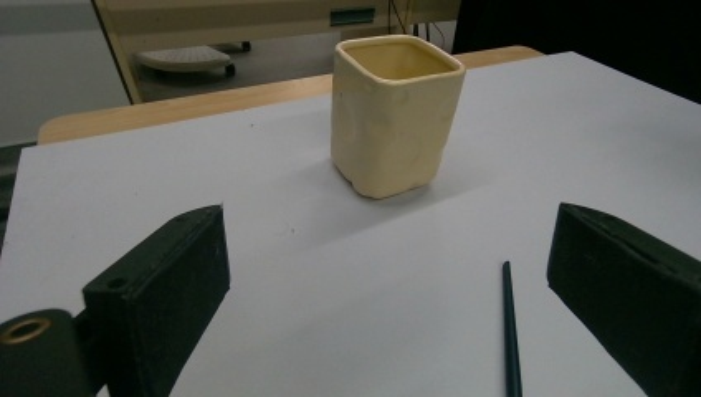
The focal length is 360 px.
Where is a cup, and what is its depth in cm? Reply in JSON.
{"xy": [395, 114], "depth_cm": 24.6}
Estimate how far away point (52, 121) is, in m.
0.409
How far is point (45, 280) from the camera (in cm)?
23.3
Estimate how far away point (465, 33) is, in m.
1.472
